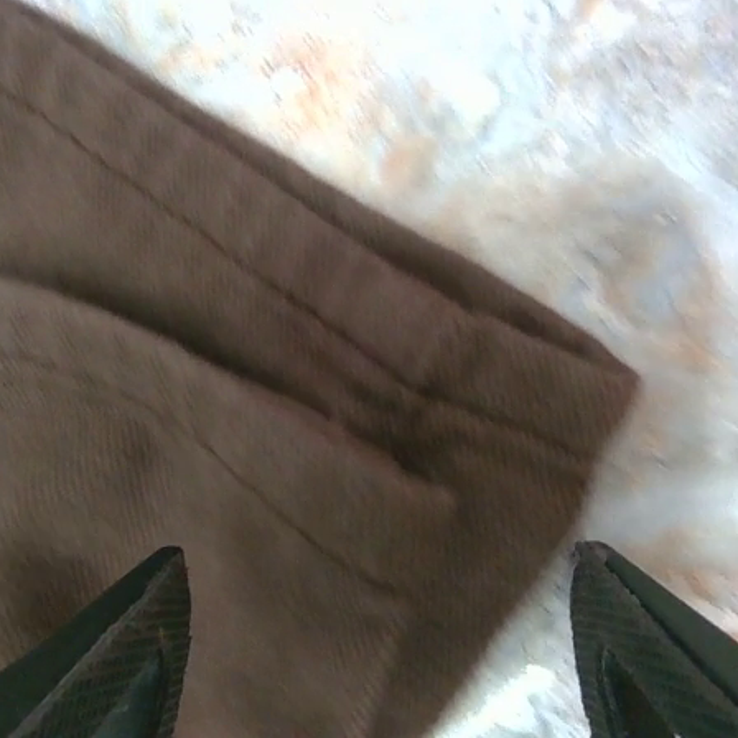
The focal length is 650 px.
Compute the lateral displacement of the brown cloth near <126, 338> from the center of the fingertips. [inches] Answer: 1.6 inches to the left
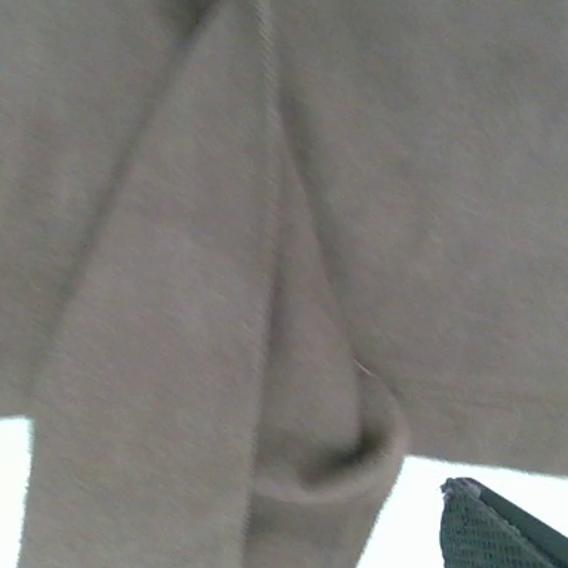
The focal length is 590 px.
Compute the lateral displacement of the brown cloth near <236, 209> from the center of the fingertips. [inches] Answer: 0.4 inches to the right
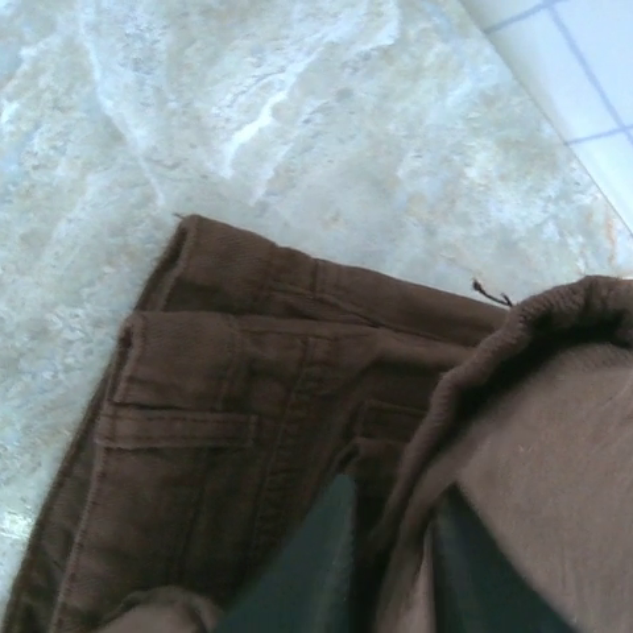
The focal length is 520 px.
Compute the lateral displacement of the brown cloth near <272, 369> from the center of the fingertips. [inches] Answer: 1.7 inches to the left
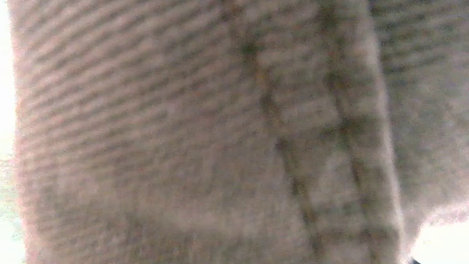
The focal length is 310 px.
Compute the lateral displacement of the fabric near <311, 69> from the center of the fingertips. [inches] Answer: 0.6 inches to the right
